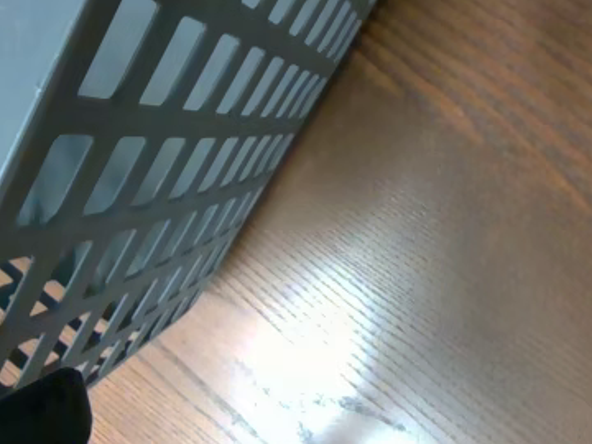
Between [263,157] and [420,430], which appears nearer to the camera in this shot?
[263,157]

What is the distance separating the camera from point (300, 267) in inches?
14.40

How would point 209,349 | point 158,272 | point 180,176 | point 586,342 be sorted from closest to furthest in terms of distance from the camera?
1. point 180,176
2. point 158,272
3. point 586,342
4. point 209,349

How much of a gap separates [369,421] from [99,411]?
0.708 feet

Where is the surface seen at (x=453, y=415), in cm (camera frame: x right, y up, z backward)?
(10.2, -12.6, -34.2)

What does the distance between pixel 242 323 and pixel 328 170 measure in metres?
0.12

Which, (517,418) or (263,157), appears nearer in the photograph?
(263,157)

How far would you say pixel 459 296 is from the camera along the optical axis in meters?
0.33

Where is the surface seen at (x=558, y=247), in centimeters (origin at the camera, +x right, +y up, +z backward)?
(15.7, -1.5, -30.8)

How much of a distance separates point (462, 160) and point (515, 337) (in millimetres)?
115

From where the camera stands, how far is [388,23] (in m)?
0.33

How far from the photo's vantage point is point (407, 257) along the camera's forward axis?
340 millimetres

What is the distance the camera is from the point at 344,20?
267 millimetres

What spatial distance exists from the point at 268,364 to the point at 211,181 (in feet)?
0.63

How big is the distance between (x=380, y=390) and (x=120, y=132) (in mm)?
277

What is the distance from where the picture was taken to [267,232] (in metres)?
0.37

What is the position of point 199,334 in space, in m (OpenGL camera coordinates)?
(-0.069, -0.082, -0.398)

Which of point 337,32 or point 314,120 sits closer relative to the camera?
point 337,32

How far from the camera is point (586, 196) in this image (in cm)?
30.0

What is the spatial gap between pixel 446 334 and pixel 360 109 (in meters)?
0.15

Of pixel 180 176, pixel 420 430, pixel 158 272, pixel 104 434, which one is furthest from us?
pixel 104 434

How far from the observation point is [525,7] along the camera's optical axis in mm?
300

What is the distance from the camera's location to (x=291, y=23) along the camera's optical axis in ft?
0.66
